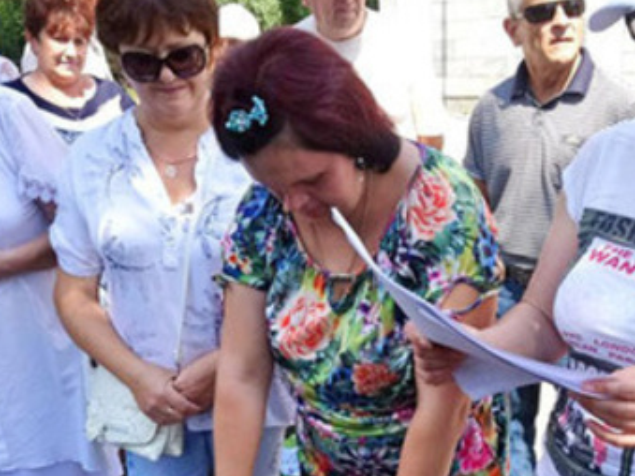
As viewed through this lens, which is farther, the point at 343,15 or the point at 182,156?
the point at 343,15

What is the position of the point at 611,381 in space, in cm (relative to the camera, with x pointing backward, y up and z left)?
(-100, -19, -39)

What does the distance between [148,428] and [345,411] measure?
28.5 inches

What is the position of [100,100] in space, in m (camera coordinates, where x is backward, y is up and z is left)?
(-3.67, 0.63, 0.99)

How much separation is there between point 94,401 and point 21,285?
15.1 inches

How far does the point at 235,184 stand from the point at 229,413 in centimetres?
59

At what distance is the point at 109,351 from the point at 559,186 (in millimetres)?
1717

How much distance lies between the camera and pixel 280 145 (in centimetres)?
138

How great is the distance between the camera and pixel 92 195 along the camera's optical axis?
2.01 m

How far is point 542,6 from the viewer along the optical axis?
2.95 metres

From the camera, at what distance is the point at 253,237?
63.9 inches

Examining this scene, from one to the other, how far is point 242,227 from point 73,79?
225 centimetres

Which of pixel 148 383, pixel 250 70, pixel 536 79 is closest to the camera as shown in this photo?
pixel 250 70

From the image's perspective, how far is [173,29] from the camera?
192 centimetres

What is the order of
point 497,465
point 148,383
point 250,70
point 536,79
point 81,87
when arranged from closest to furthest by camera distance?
point 250,70 → point 497,465 → point 148,383 → point 536,79 → point 81,87

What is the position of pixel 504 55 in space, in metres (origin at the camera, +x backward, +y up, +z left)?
(-9.99, 2.36, -2.42)

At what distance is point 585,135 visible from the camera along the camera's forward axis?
2873 mm

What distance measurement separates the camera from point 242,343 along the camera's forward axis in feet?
5.43

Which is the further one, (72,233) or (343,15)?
(343,15)

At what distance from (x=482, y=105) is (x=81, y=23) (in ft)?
5.68

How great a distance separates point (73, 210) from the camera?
205cm

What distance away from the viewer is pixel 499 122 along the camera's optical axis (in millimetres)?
3036

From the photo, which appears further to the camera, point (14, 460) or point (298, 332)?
point (14, 460)
